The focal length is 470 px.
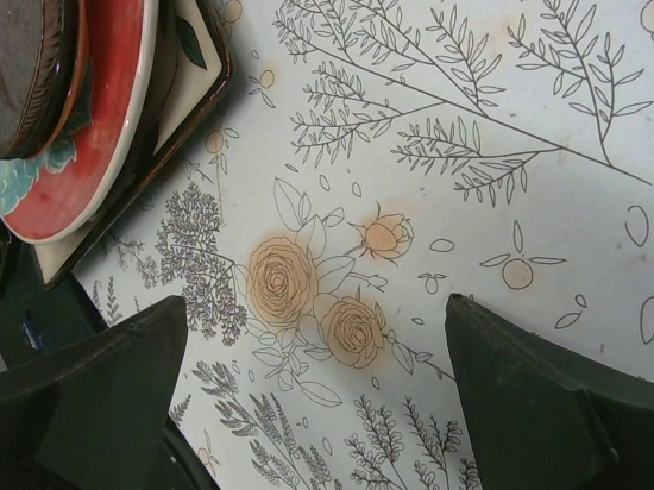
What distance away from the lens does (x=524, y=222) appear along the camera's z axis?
5.52 inches

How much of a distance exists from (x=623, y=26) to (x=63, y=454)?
0.163 meters

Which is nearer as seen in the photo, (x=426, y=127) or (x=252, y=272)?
(x=426, y=127)

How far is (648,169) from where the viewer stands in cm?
12.2

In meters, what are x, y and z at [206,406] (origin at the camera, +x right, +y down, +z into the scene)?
(-0.060, 0.080, 0.230)

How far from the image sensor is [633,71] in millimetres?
124

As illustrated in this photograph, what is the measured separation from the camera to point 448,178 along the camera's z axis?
15.5cm

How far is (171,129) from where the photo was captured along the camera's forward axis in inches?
8.47

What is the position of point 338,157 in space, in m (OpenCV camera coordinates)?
(0.004, -0.034, 0.181)

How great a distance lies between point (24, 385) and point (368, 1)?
0.163 metres

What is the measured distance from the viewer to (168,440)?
25.8 centimetres

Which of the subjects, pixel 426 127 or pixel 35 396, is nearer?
pixel 35 396

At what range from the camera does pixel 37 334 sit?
13.85 inches

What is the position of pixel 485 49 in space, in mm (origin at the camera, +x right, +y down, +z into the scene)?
(50, -61, 147)

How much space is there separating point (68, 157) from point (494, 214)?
0.791ft

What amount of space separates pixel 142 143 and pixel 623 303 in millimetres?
210

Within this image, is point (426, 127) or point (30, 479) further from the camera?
point (426, 127)

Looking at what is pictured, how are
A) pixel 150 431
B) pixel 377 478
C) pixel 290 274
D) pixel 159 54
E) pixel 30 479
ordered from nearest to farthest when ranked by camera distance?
pixel 30 479, pixel 150 431, pixel 377 478, pixel 290 274, pixel 159 54

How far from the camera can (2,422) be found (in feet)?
0.205

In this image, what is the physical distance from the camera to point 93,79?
25.1 centimetres

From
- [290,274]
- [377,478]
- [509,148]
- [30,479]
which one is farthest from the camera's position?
[290,274]

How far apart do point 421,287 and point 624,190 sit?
0.066 m

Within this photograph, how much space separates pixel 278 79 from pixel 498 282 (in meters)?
0.123
